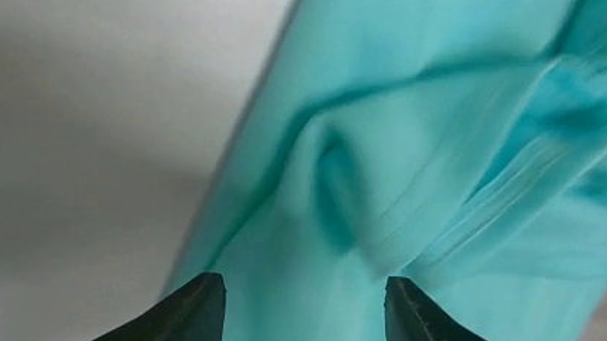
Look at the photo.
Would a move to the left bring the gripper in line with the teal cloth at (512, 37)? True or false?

false

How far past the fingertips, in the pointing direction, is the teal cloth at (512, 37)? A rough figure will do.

around 10 cm

